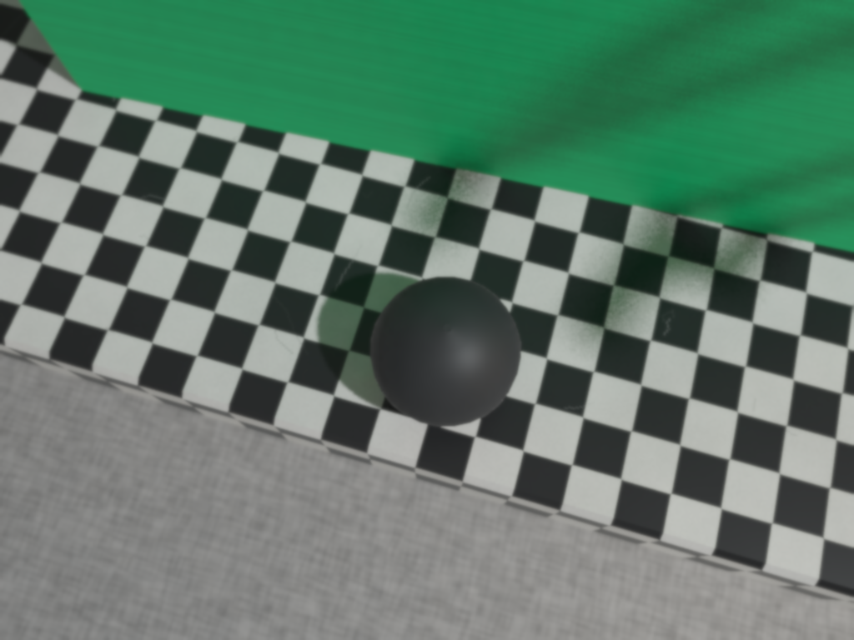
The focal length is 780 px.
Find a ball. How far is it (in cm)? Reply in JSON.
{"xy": [445, 351], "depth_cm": 19.1}
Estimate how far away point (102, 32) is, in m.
0.226
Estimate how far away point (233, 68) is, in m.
0.227
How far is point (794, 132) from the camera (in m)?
0.196
